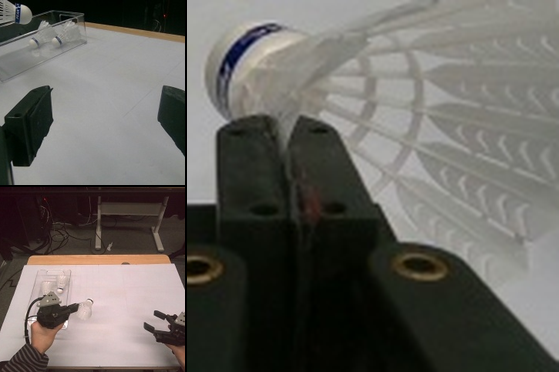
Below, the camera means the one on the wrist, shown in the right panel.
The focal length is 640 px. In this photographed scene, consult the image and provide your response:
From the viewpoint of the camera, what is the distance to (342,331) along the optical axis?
0.293ft

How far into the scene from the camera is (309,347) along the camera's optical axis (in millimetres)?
89

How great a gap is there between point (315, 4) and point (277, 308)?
1.163ft

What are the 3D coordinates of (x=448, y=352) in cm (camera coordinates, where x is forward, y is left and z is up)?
(6.5, -0.7, -1.7)

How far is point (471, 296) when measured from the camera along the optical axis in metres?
0.075

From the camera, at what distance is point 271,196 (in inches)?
3.60

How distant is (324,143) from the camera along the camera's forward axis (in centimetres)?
11.2

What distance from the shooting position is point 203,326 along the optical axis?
65 mm

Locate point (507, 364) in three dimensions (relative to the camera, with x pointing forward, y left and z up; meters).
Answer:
(0.064, -0.013, -0.017)

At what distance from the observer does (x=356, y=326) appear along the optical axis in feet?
0.283

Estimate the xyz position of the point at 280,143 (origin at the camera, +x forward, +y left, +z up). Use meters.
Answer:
(0.114, 0.017, 0.008)

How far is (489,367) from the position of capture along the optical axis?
6.4cm

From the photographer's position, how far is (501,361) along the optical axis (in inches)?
2.55
